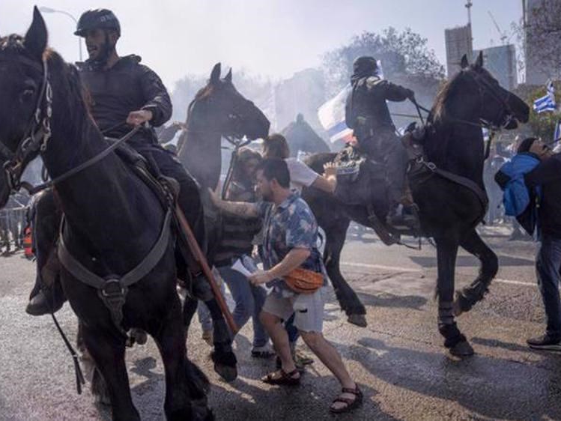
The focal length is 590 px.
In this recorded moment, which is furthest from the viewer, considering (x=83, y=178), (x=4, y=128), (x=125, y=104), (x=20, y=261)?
(x=20, y=261)

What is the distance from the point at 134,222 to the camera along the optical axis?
335 cm

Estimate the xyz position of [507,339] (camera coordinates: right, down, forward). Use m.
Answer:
(2.23, 1.27, 5.93)

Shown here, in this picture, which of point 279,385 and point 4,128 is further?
point 279,385

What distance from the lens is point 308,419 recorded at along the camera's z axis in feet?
14.3

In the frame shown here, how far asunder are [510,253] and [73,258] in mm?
9387

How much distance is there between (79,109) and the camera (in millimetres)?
3123

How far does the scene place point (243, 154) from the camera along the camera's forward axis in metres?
6.27

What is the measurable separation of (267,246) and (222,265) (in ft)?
1.68

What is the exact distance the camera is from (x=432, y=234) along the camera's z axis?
243 inches

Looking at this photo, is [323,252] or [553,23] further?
[553,23]

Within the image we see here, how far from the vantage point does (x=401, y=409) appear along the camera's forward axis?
14.6 ft

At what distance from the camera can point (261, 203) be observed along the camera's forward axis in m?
5.51

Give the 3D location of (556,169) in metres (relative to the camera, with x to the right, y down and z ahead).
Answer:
(2.53, -0.37, 5.56)

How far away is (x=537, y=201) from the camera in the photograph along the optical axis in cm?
572

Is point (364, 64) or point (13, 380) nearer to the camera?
point (13, 380)

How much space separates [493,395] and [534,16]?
15.3m

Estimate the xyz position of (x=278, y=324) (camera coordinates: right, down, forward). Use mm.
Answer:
(-20, 926, 4788)

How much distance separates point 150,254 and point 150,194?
0.44m

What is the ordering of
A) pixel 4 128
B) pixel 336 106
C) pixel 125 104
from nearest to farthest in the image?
pixel 4 128, pixel 125 104, pixel 336 106

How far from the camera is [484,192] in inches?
243

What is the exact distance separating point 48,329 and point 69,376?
2.10 meters

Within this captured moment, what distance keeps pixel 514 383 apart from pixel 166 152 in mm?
3289
